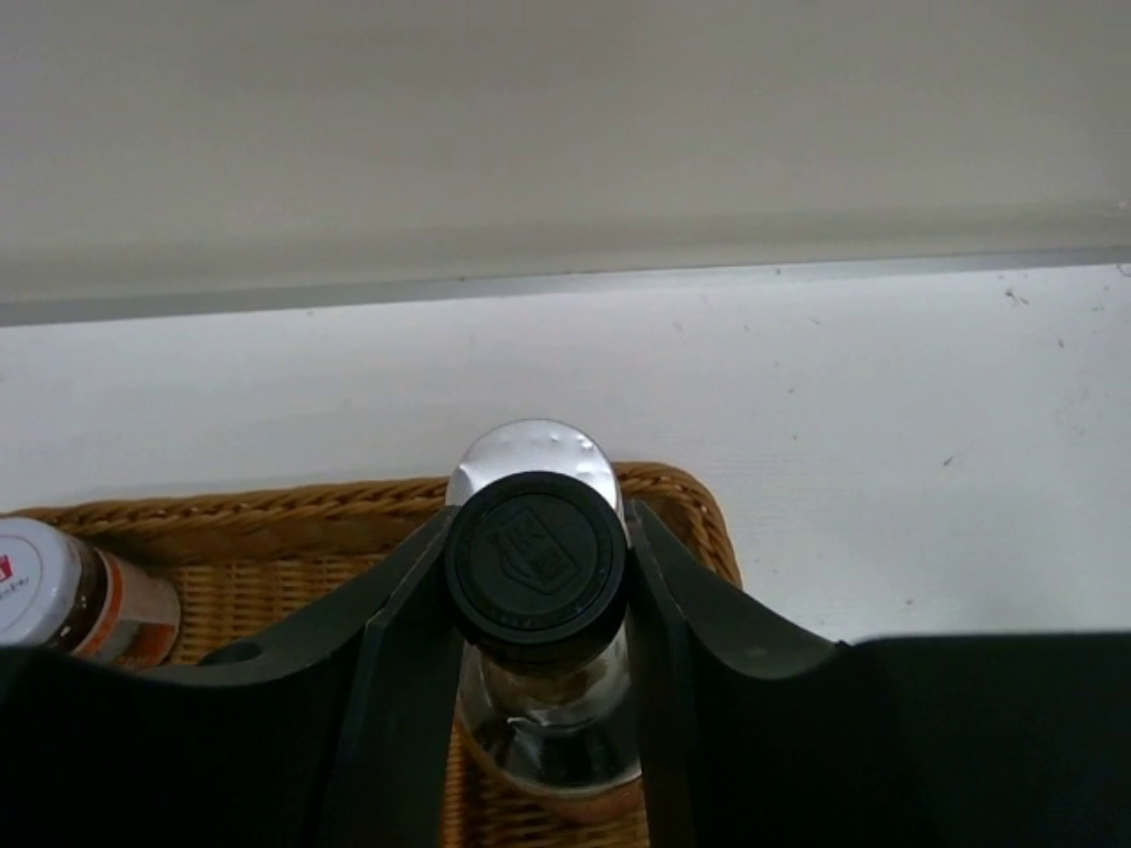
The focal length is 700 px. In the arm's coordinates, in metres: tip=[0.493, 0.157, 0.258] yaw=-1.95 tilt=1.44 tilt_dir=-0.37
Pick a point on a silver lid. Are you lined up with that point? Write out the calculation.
Silver lid: at (531, 449)
Going straight down, the gripper lands at: (545, 520)
Error right in the image ~ -0.012 m
Error up in the image ~ 0.057 m
Image right, in the arm's axes = (cos(yaw), sin(yaw)) = (cos(-1.95), sin(-1.95)) = (-0.370, -0.929)
Image up, in the arm's axes = (-sin(yaw), cos(yaw)) = (0.929, -0.370)
Move = error right * image right + error up * image up = -0.012 * (-0.370, -0.929) + 0.057 * (0.929, -0.370) = (0.057, -0.010) m
Target = tip + move = (0.493, 0.157) + (0.057, -0.010) = (0.550, 0.147) m
Length of the move = sqrt(0.057**2 + (-0.010)**2) = 0.058 m
Lined up (within 0.02 m)? 0.058 >= 0.02, so no
